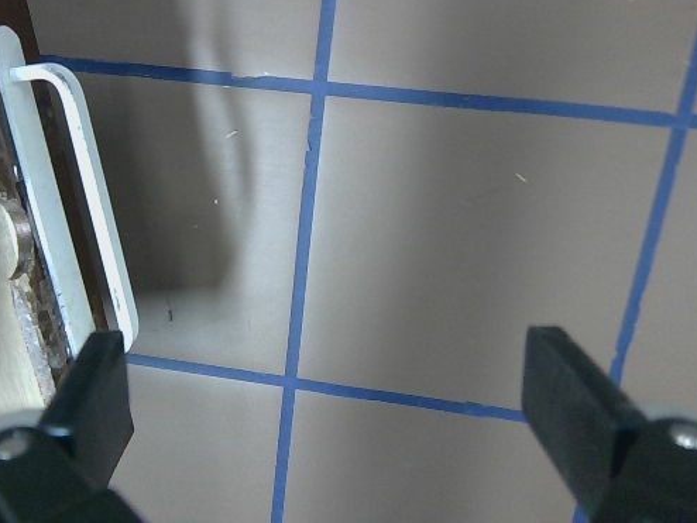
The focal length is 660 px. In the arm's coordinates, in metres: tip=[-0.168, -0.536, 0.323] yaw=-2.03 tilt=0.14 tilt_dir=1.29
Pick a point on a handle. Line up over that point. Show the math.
Handle: at (16, 75)
Where the gripper would land: (364, 134)
Offset right in the image: about -0.165 m
Offset up in the image: about 0.054 m
Image right, in the arm's axes = (cos(yaw), sin(yaw)) = (cos(-2.03), sin(-2.03)) = (-0.443, -0.896)
Image up, in the arm's axes = (-sin(yaw), cos(yaw)) = (0.896, -0.443)
Move = offset right * image right + offset up * image up = -0.165 * (-0.443, -0.896) + 0.054 * (0.896, -0.443) = (0.121, 0.124) m
New position = tip + move = (-0.168, -0.536) + (0.121, 0.124) = (-0.047, -0.412) m
Length of the move = sqrt(0.121^2 + 0.124^2) = 0.173 m
Lined up to begin with (within 0.02 m)? 0.173 >= 0.02, so no
